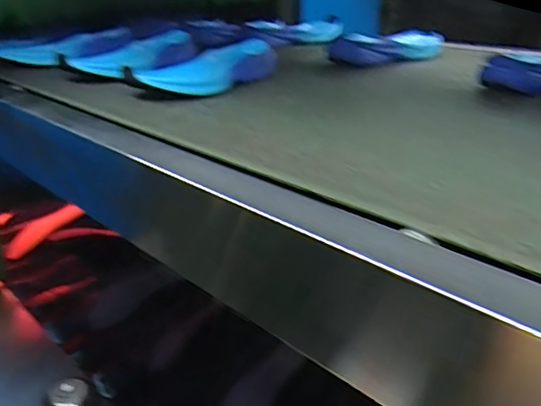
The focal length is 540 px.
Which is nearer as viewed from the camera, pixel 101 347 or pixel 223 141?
pixel 223 141

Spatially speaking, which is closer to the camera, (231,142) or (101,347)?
(231,142)

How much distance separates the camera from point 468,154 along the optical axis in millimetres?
468

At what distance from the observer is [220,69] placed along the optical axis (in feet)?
2.376

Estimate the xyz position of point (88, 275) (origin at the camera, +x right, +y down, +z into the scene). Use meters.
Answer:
(-0.368, 0.146, 1.092)

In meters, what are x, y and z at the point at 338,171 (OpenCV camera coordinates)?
(0.056, -0.026, 0.443)

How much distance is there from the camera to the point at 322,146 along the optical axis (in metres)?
0.495

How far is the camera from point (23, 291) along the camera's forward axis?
1.030 metres

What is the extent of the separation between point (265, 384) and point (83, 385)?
32.1 centimetres

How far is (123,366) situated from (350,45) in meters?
0.635

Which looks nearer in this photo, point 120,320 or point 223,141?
point 223,141

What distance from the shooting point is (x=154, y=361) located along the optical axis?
856mm

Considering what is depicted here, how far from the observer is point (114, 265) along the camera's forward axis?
3.664ft

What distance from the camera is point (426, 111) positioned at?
610 millimetres

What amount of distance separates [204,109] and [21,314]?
65.3 cm

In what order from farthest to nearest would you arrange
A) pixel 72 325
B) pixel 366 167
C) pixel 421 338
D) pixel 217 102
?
pixel 72 325 → pixel 217 102 → pixel 421 338 → pixel 366 167

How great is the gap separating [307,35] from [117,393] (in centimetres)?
75.9

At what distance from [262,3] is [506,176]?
99.1 centimetres

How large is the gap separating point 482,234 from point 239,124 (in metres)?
0.303

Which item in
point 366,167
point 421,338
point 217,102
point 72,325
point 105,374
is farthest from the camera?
point 72,325

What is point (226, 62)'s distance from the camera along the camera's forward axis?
0.744m

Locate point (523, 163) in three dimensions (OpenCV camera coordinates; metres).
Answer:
(0.211, -0.033, 0.451)

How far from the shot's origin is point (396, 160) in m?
0.463
